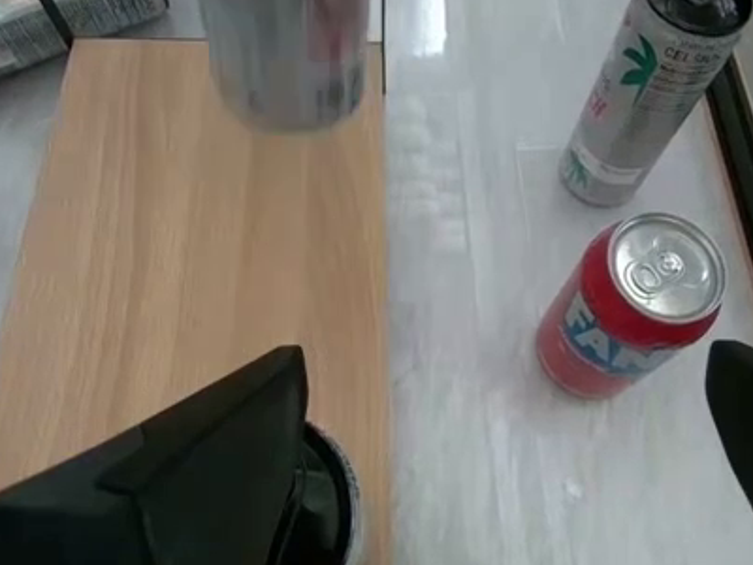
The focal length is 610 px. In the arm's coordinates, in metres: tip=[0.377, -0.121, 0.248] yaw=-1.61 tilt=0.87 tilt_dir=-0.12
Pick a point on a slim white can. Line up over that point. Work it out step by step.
Slim white can: pixel (656, 80)
Spot straight below the gripper: (427, 536)
Gap right in the image ≈ 0.106 m
Gap up in the image ≈ 0.206 m
Image right, in the arm's axes = (cos(yaw), sin(yaw)) = (cos(-1.61), sin(-1.61)) = (-0.039, -0.999)
Image up, in the arm's axes = (-sin(yaw), cos(yaw)) = (0.999, -0.039)
Move = gap right × image right + gap up × image up = 0.106 × (-0.039, -0.999) + 0.206 × (0.999, -0.039) = (0.202, -0.114) m
Goal = tip + move = (0.377, -0.121) + (0.202, -0.114) = (0.579, -0.235) m
Length of the move = √(0.202² + (-0.114)²) = 0.232 m
Lined up to begin with (within 0.02 m)? 0.232 ≥ 0.02, so no
